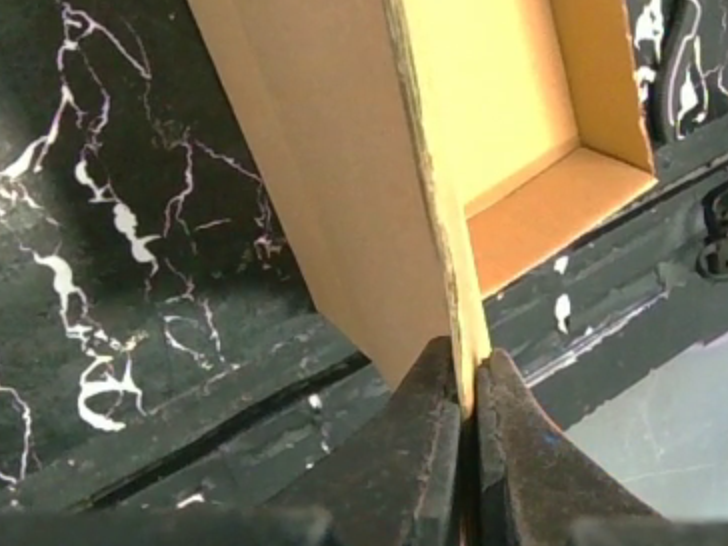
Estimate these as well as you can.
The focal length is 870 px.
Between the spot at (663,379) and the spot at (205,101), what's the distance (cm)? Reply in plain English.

A string stretched from the spot at (663,379) to the spot at (205,101) would measure 38.1 cm.

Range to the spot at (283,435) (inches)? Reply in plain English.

The estimated depth of the spot at (283,435) from the camera is 18.1 in.

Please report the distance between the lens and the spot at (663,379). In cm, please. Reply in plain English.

In camera coordinates, the spot at (663,379) has a depth of 59.4 cm.

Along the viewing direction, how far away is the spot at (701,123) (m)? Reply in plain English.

The depth of the spot at (701,123) is 0.537 m.

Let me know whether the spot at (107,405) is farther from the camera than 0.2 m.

yes

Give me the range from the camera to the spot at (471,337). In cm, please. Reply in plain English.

Seen from the camera, the spot at (471,337) lies at a depth of 11.5 cm.

